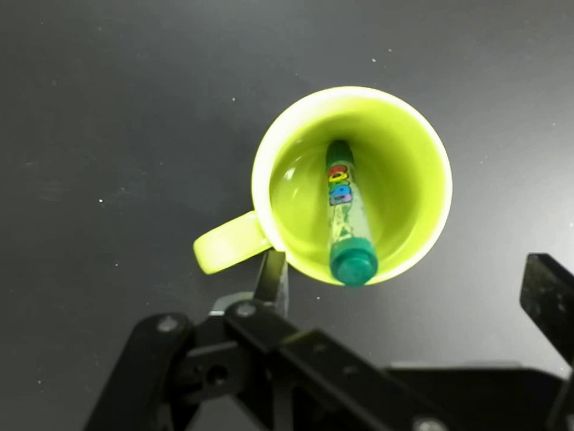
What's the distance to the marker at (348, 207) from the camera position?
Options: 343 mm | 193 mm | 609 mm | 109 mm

193 mm

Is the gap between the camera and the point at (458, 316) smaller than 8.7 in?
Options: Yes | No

No

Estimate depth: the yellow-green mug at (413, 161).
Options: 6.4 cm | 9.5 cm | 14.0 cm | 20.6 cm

20.6 cm

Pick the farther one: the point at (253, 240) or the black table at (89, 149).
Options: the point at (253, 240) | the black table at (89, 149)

the black table at (89, 149)

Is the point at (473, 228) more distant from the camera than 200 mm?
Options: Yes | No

Yes

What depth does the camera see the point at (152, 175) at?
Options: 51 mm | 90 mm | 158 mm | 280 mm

280 mm

